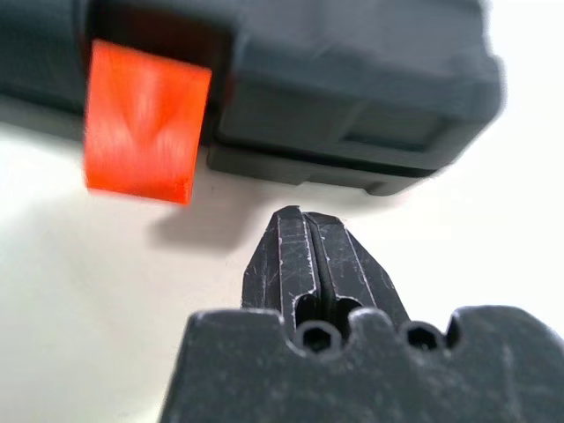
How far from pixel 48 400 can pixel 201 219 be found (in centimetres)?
7.2

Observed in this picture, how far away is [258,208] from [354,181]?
0.134 feet

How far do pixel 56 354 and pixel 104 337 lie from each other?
14 mm

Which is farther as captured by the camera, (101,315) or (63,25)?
(101,315)

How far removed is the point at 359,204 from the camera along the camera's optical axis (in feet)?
0.491

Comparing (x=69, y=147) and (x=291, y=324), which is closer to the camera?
(x=291, y=324)

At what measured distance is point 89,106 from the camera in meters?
0.080

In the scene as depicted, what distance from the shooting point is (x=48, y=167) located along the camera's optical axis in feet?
0.393

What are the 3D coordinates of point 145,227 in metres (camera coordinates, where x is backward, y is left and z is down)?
(-0.124, 0.047, 0.006)

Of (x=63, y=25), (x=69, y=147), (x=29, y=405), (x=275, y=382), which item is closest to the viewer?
(x=275, y=382)

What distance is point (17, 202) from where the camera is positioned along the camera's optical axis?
0.377 feet

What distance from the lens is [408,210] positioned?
154 mm

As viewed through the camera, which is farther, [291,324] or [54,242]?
[54,242]

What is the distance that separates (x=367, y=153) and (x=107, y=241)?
0.094 m

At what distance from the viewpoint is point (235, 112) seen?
0.315ft

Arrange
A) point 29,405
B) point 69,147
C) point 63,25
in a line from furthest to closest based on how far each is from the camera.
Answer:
point 69,147, point 29,405, point 63,25

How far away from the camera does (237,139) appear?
0.362 ft

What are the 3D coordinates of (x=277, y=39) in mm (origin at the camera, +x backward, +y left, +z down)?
(-87, 0, -43)

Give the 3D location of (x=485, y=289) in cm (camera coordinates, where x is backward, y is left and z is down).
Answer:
(-15.0, -9.0, 3.5)

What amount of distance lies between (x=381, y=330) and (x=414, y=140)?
0.270 feet

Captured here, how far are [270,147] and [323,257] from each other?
5.5cm

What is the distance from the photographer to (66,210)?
0.118 meters

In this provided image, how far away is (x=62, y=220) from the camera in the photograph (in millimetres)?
117
